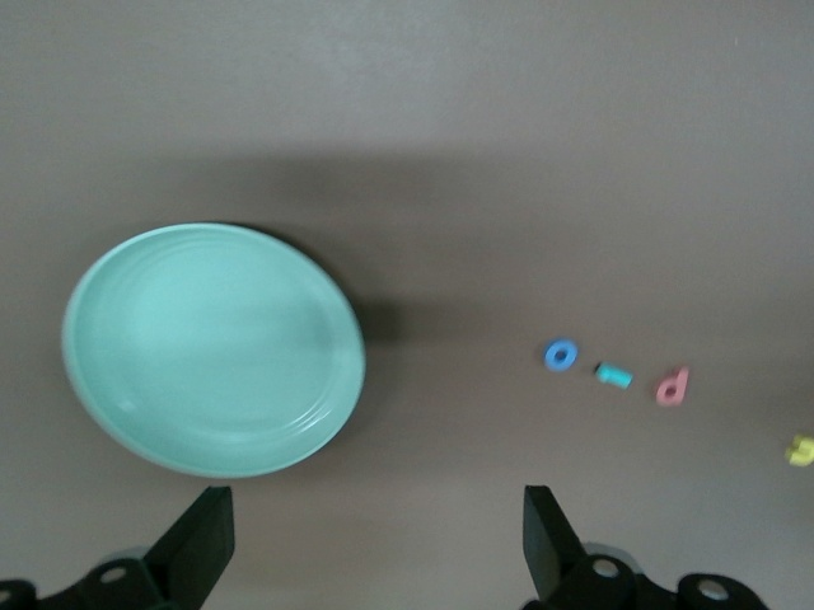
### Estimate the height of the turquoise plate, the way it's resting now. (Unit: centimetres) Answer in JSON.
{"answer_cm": 2.6}

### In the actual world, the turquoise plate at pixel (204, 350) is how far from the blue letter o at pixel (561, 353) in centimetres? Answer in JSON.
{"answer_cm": 27.4}

